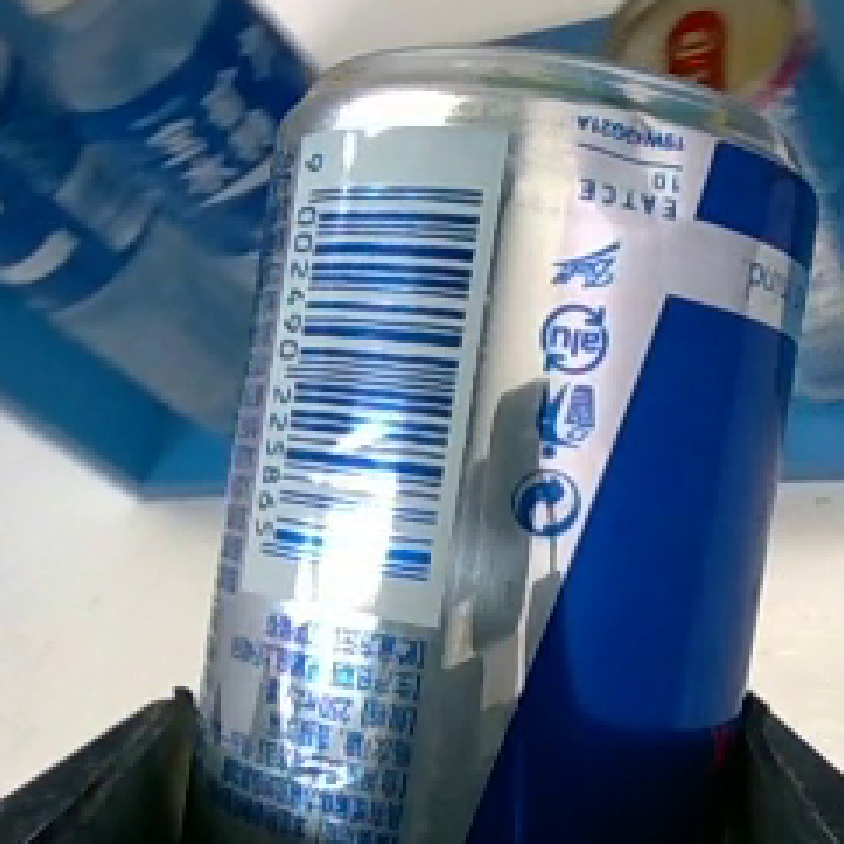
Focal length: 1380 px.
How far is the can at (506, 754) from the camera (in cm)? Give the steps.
Physical size ≈ 4.7 cm
Opposite edges: (202, 709), (722, 787)
Apparent size = √((722 - 202)² + (787 - 709)²) = 526 px
Depth = focal length × physical size / apparent size = 1380 × 4.7 / 526 = 12.3 cm
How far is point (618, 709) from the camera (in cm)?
11.6
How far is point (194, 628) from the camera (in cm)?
52.6
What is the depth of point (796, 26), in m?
0.308
